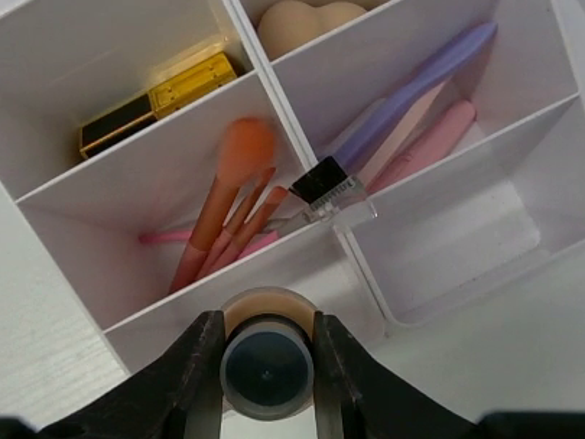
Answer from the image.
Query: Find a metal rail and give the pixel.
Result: I don't see any metal rail in this image.
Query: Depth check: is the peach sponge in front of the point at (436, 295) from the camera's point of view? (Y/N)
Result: Y
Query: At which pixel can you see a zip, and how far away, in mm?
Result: I don't see any zip in this image.
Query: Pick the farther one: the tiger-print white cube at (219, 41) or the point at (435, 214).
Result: I can't see the tiger-print white cube here.
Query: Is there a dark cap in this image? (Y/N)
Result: Y
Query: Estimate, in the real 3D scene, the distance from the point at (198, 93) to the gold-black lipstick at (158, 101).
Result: Measured in 3D, the distance from the point at (198, 93) to the gold-black lipstick at (158, 101) is 19 millimeters.
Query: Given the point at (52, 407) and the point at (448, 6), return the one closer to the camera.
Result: Weighing the point at (52, 407) against the point at (448, 6) for camera distance, the nearer is the point at (448, 6).
